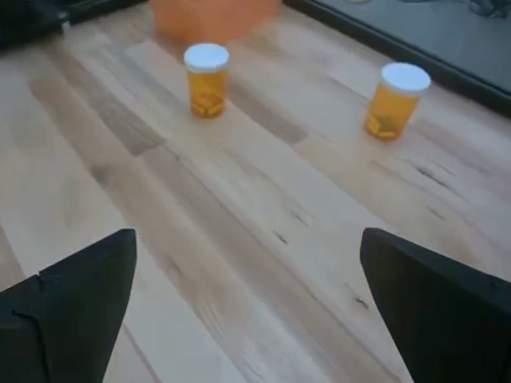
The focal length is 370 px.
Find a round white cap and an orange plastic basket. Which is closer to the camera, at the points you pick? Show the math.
Round white cap: pixel (405, 77), depth ~ 34.9 cm
Orange plastic basket: pixel (214, 16), depth ~ 46.7 cm
Compare the depths: 34.9 < 46.7
Answer: round white cap
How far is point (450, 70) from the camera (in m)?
0.443
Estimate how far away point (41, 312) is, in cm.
6.0
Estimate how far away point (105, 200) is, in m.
0.336
